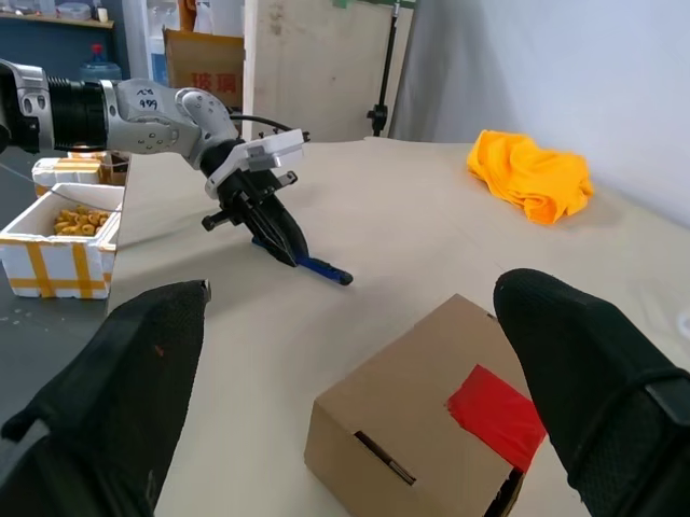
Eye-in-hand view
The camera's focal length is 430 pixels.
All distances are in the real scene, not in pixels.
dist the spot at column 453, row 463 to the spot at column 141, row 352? About 16.9 centimetres
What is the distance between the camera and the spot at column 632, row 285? About 50.7 centimetres
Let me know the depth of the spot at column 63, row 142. About 34.0 centimetres
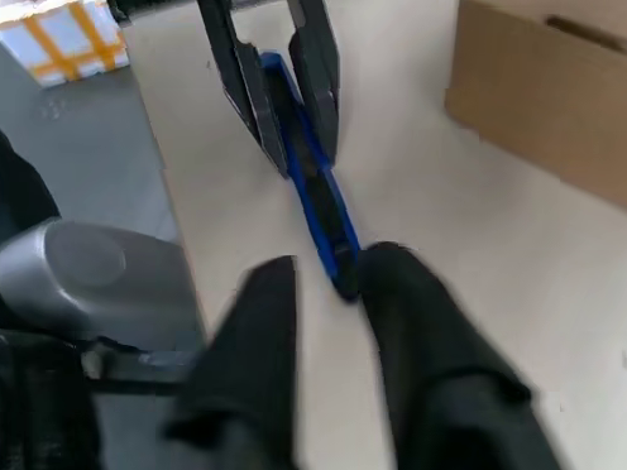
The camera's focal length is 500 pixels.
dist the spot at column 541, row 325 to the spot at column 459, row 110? About 9.1 centimetres
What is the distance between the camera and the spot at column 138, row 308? About 38.4 centimetres
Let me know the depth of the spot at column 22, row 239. About 34.9 centimetres
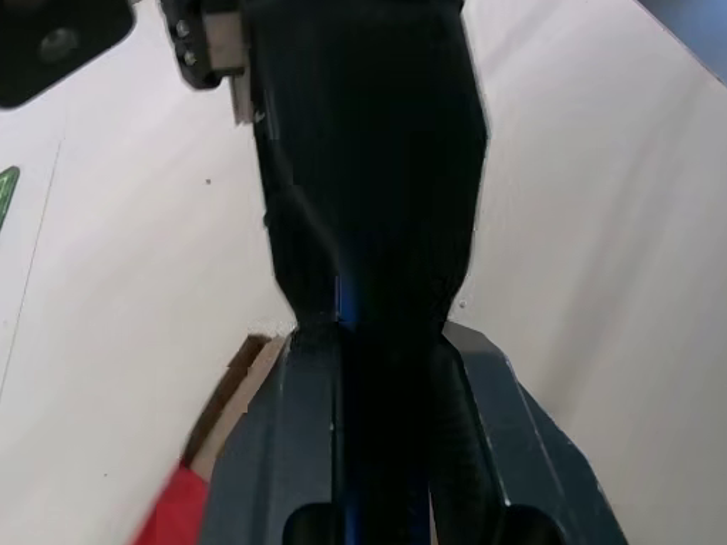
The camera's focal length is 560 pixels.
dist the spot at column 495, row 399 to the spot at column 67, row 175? About 56.1 centimetres
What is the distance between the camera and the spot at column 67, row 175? About 52.8 centimetres
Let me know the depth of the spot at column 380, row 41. About 7.3 centimetres
